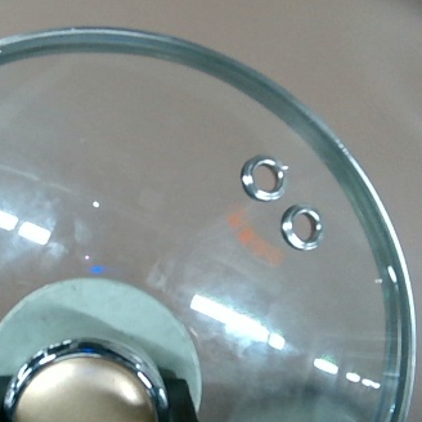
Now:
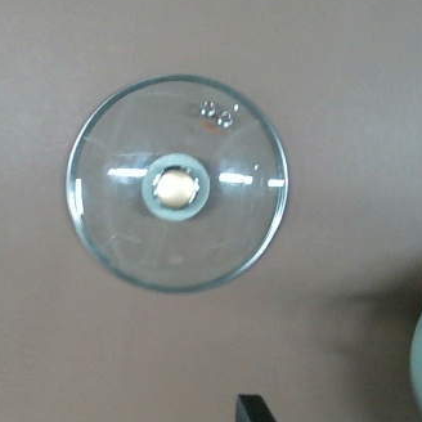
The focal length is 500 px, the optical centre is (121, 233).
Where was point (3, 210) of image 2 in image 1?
out of view
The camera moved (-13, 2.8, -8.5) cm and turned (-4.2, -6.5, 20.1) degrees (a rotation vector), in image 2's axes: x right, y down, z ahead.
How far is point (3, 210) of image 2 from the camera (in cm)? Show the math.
In image 1: out of view, so can't triangulate
Estimated depth: about 57.8 cm
